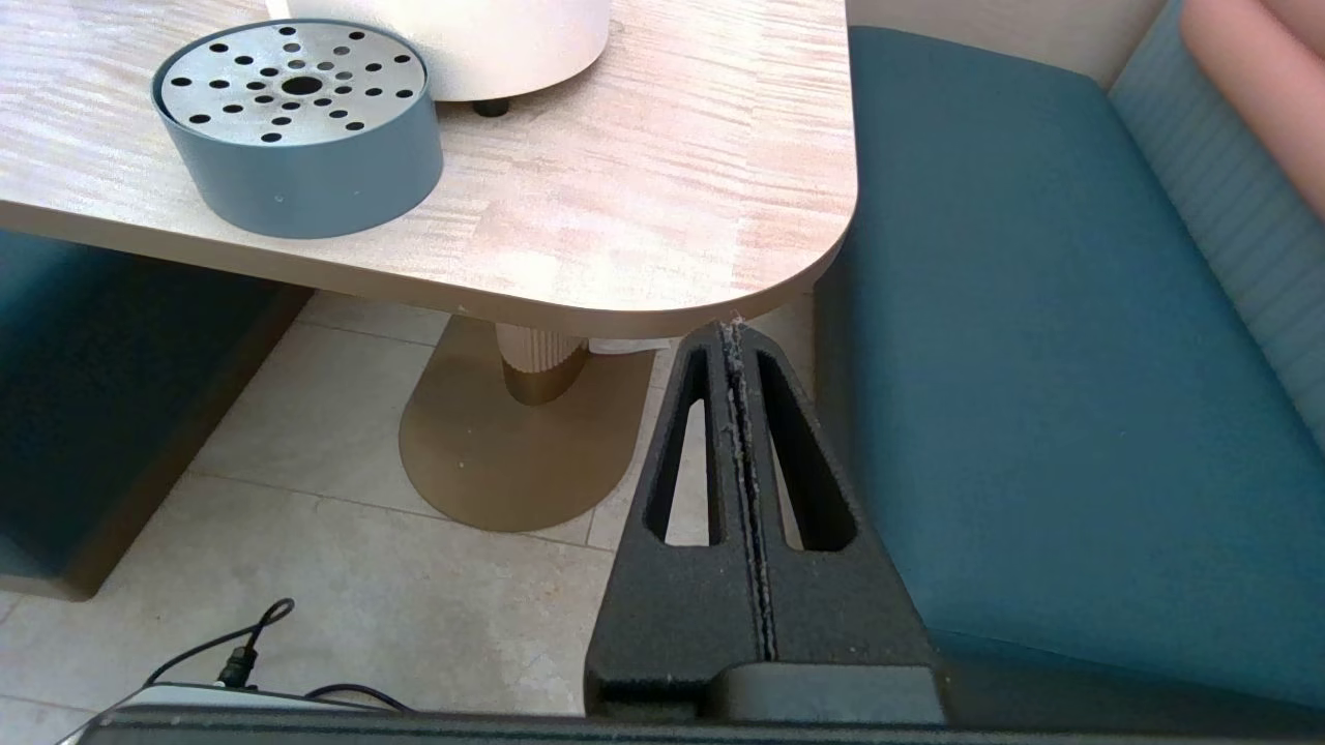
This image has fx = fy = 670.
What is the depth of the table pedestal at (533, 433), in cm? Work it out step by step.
Real span ≈ 39.5 cm
Edges: (405, 409), (632, 452)
Apparent span = √((632 - 405)² + (452 - 409)²) = 231 px
Distance from the camera = focal length · real span / apparent span = 670 · 39.5 / 231 = 114.6 cm
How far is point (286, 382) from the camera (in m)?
1.155
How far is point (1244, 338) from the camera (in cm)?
77.4
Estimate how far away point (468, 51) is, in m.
0.365
